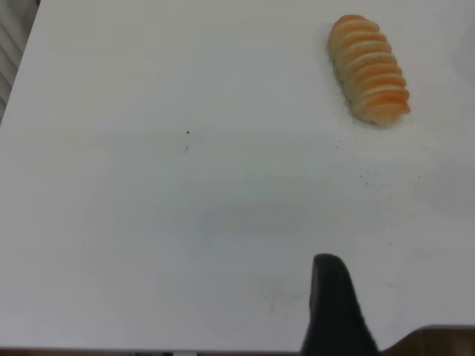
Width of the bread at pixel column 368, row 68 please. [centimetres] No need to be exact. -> My estimate is 6 cm.
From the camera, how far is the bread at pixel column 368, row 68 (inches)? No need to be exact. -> Estimated at 19 in.
